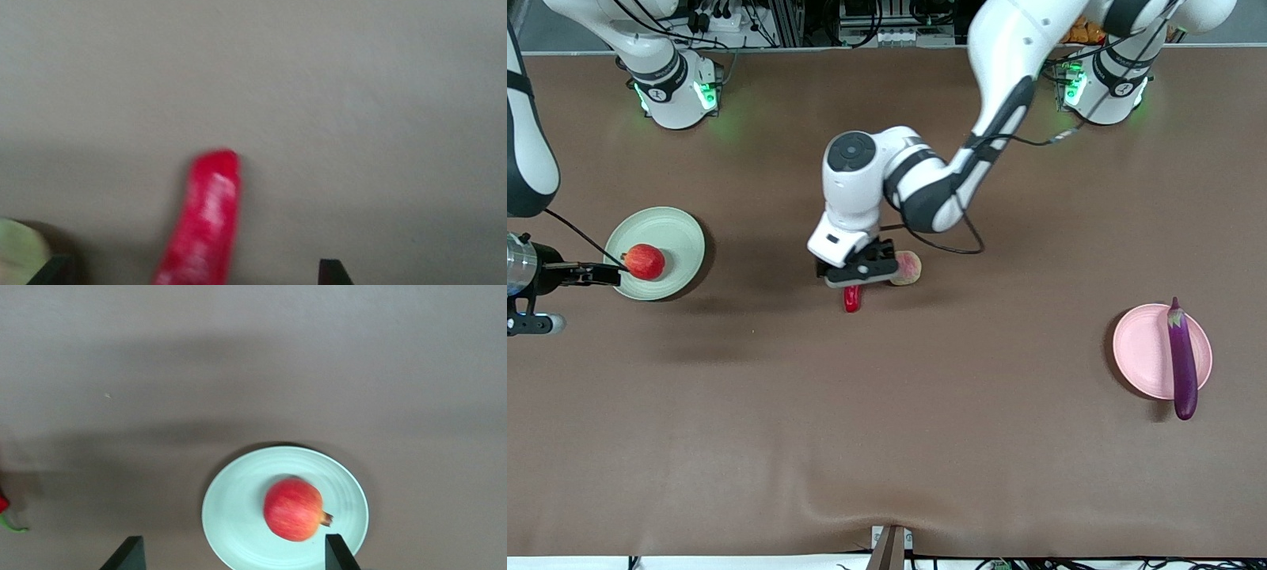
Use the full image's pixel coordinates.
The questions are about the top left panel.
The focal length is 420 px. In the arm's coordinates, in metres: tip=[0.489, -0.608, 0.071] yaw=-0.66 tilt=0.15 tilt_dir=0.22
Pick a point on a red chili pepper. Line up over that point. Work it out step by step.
Red chili pepper: at (196, 265)
Where the gripper would land: (194, 252)
Gap right in the image ≈ 0.000 m
Gap up in the image ≈ -0.006 m
Image right, in the arm's axes = (cos(yaw), sin(yaw)) = (cos(-0.66), sin(-0.66)) = (0.790, -0.613)
Image up, in the arm's axes = (-sin(yaw), cos(yaw)) = (0.613, 0.790)
Move = gap right × image right + gap up × image up = 0.000 × (0.790, -0.613) + (-0.006) × (0.613, 0.790) = (-0.004, -0.005) m
Goal = tip + move = (0.489, -0.608) + (-0.004, -0.005) = (0.485, -0.613) m
Distance to move = √((-0.004)² + (-0.005)²) = 0.006 m
Lined up before moving (within 0.02 m)? 0.006 < 0.02, so yes
